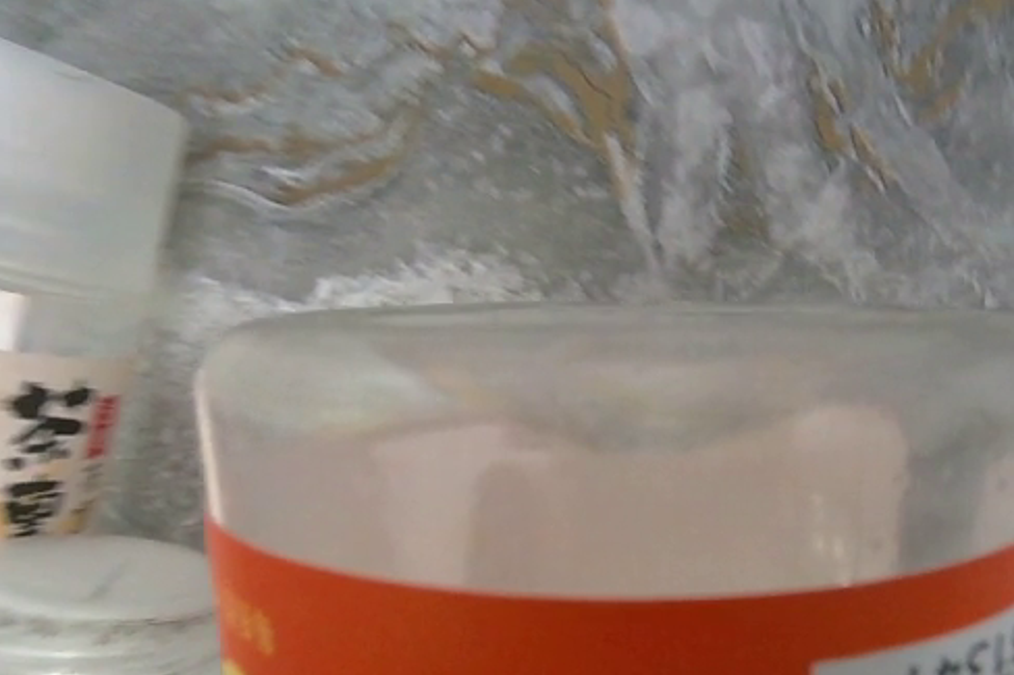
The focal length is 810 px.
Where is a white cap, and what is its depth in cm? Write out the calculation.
Position in the image: (67, 158)
Edge pixels: (32, 280), (72, 70)
Size in the image = √((72 - 32)² + (280 - 70)²) = 214 px
Physical size ≈ 3.3 cm
Depth = focal length × physical size / size in the image = 810 × 3.3 / 214 = 12.5 cm
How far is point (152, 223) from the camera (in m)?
0.144
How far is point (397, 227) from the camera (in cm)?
14.1
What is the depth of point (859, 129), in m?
0.114
